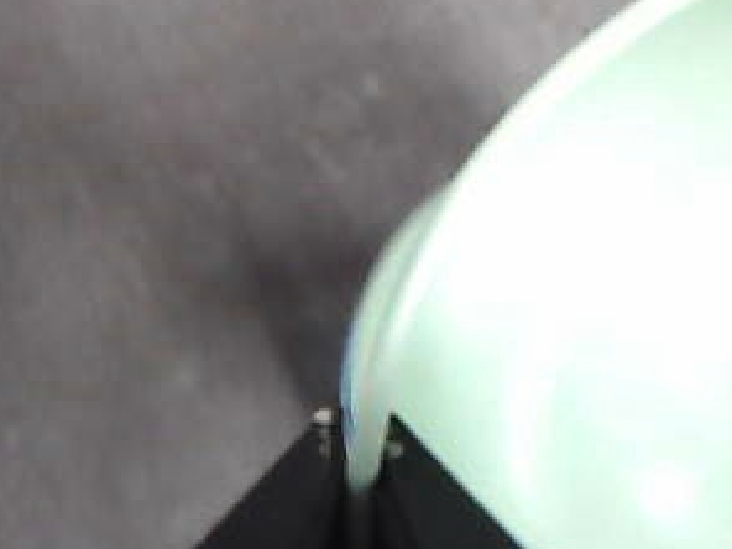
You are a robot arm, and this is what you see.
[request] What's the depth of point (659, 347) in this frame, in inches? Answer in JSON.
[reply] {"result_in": 6.5}
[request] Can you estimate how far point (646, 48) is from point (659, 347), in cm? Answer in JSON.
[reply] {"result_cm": 4.7}
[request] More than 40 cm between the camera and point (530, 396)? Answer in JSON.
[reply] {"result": false}
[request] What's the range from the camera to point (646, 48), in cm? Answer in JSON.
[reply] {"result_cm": 14.1}
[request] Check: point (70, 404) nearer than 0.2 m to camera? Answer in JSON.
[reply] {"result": false}
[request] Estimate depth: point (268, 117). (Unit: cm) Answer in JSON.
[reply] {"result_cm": 41.5}
